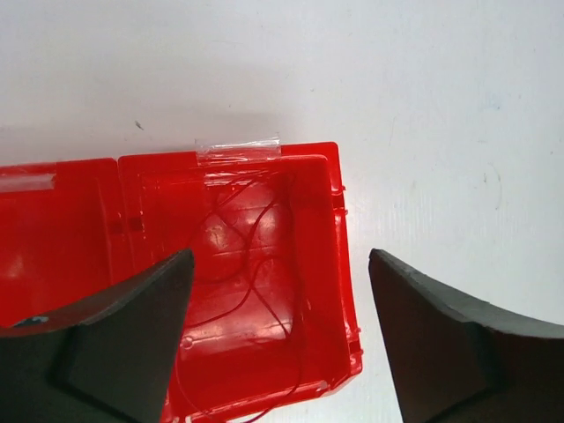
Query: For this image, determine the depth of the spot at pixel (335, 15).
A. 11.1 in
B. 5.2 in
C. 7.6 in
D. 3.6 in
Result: A
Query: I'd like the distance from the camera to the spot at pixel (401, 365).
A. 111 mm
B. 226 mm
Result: A
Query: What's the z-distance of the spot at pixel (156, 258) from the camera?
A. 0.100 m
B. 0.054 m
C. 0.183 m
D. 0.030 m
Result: C
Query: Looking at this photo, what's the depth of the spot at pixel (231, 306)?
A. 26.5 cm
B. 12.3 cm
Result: A
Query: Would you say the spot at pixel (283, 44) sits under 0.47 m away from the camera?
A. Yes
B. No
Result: A
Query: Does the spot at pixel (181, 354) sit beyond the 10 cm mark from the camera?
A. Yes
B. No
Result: A
